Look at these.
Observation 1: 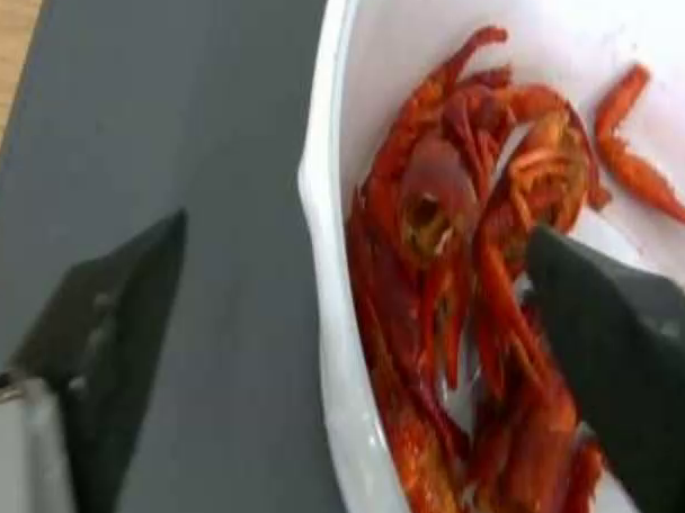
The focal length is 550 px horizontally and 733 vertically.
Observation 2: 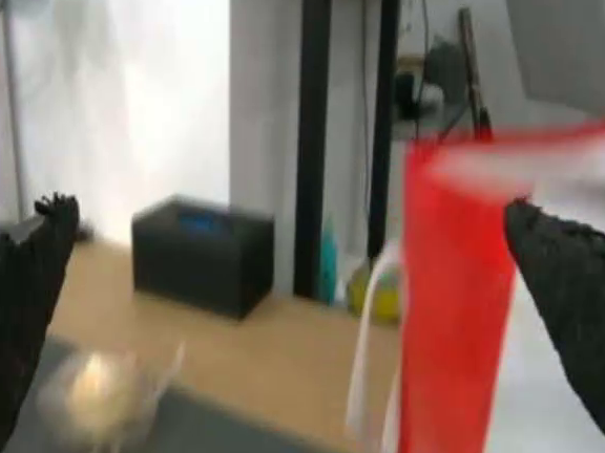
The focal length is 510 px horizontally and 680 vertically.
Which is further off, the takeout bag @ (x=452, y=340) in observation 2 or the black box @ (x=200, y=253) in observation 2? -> The black box.
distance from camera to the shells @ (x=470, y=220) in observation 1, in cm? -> Approximately 18.1 cm.
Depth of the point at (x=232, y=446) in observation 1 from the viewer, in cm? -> Approximately 18.4 cm.
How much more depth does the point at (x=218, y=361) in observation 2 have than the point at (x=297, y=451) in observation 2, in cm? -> Approximately 12.5 cm.
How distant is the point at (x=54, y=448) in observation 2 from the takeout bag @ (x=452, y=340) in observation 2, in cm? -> Approximately 46.8 cm.
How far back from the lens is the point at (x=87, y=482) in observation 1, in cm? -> Approximately 8.6 cm.
